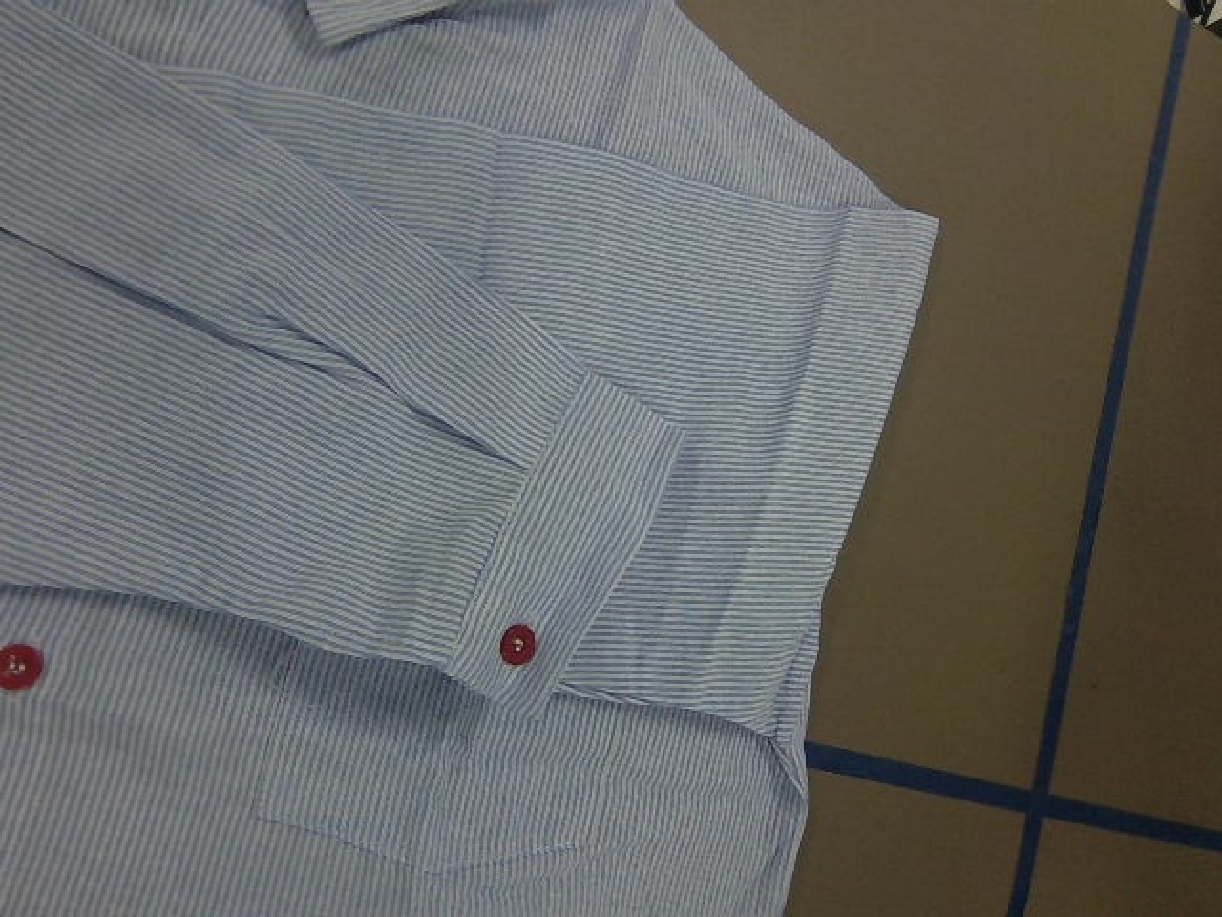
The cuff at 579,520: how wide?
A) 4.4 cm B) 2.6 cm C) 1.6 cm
A
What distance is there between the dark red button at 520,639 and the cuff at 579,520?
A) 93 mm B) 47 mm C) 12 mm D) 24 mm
B
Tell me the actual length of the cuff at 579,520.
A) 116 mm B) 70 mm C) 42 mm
A
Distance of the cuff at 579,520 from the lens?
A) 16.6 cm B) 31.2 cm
B
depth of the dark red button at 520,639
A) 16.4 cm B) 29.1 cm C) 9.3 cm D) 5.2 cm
B
